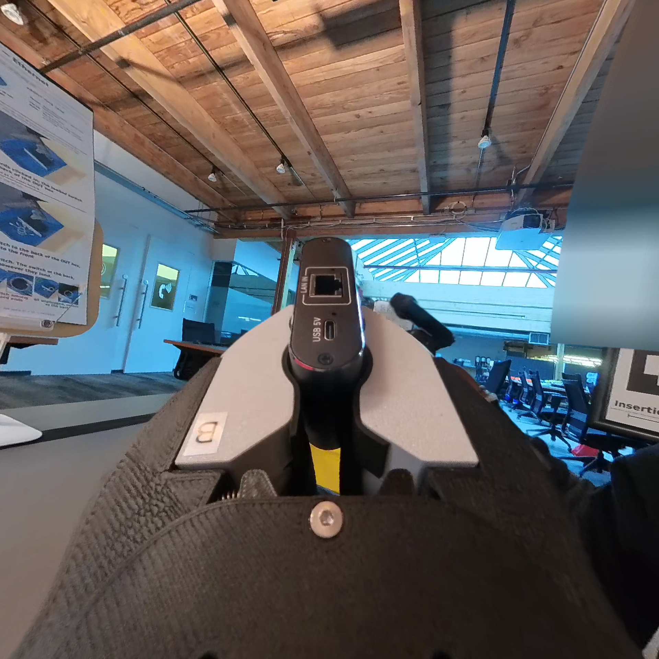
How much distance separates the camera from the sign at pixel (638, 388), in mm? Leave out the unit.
526

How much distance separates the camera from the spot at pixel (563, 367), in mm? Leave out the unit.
4865

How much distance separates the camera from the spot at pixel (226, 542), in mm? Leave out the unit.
47

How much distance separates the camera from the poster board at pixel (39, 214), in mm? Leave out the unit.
426

